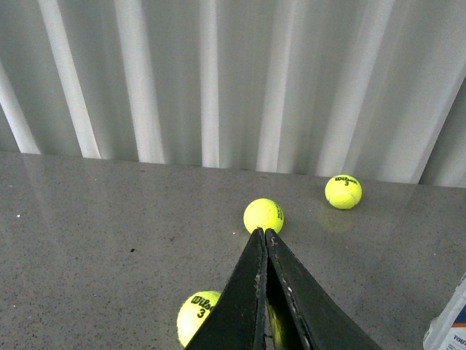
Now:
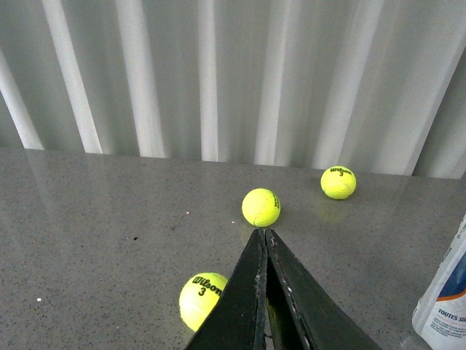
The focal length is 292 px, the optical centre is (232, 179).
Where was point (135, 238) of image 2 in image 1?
[132, 250]
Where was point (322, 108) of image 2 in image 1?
[326, 114]
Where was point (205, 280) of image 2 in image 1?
[205, 300]
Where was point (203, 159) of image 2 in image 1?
[204, 165]
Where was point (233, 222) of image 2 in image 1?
[234, 233]
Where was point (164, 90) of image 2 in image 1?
[164, 95]
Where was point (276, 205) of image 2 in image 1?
[279, 217]
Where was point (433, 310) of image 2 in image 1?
[448, 336]
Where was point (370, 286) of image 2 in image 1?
[378, 304]
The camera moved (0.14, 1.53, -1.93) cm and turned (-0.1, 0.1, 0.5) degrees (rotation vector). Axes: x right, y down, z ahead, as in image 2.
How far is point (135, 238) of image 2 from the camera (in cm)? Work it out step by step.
Same point in image 1: (132, 250)
Lens distortion: small
With the camera's turn undone = (132, 250) rotated by (0.1, -0.1, -0.5) degrees = (132, 250)
Parallax in y = 250 - 238 = 12 px
Pixels from centre = 250 - 179 = 71 px
Depth = (focal length * move down - pixels from centre * move ahead) / parallax = (292 * 1.53 - 71 * (-1.93)) / 12 = (446.76 - (-137.03)) / 12 = 583.79 / 12 = 48.6 cm
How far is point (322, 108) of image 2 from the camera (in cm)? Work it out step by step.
Same point in image 1: (326, 114)
Lens distortion: small
With the camera's turn undone = (326, 114) rotated by (0.1, -0.1, -0.5) degrees = (325, 113)
Parallax in y = 113 - 108 = 5 px, too small to triangulate
Estimated depth ~ 64.6 cm
